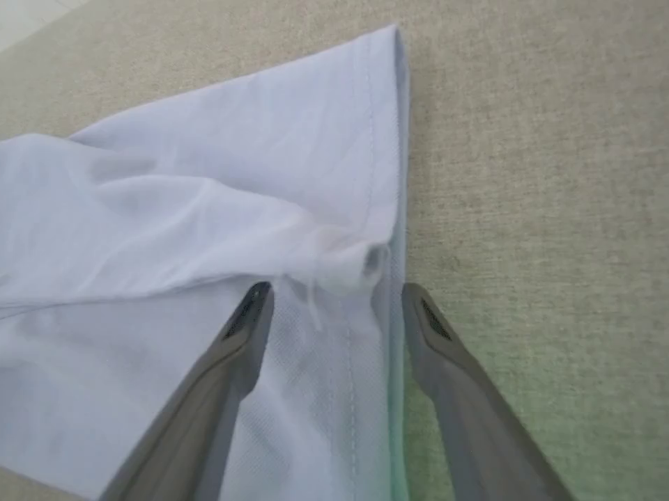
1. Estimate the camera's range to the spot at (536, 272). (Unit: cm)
10.2 centimeters
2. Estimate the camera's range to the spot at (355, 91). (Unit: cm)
12.7 centimeters
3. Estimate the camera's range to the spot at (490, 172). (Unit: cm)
11.4 centimeters
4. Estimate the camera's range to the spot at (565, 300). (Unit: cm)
9.8 centimeters
